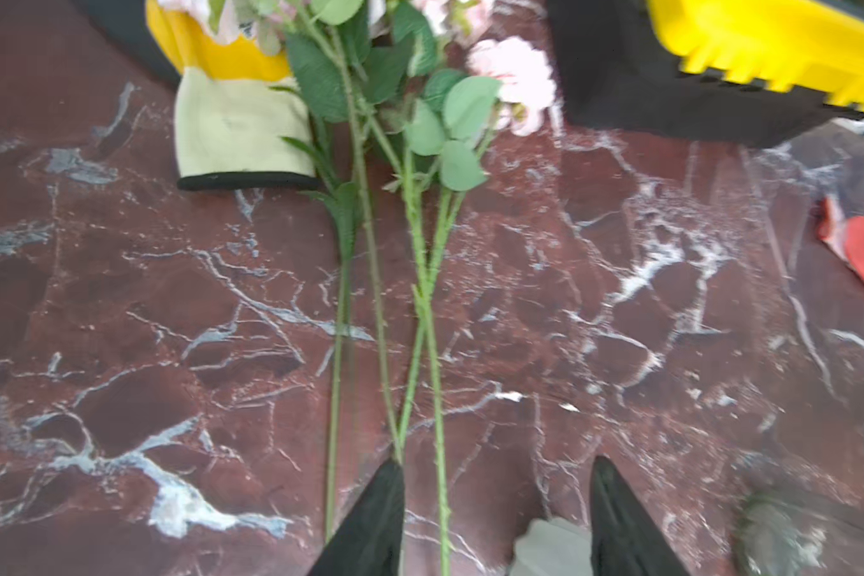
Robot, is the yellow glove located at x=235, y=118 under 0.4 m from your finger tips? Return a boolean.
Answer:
True
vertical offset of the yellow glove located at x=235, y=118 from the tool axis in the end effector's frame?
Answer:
0.027 m up
